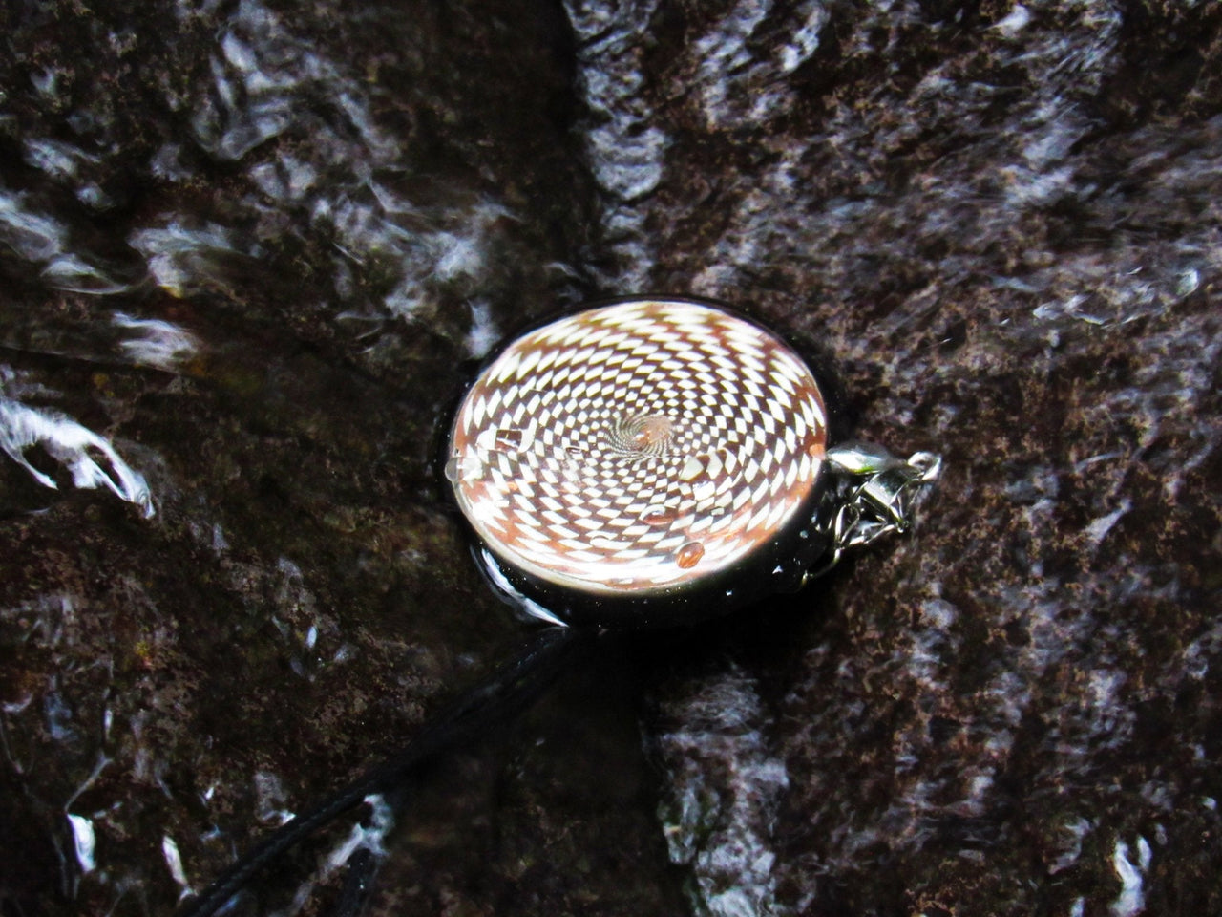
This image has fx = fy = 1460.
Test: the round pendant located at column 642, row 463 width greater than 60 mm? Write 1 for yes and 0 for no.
0
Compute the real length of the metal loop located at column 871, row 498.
Approx. 14 mm
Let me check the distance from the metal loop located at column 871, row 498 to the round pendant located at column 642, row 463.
Approx. 19 mm
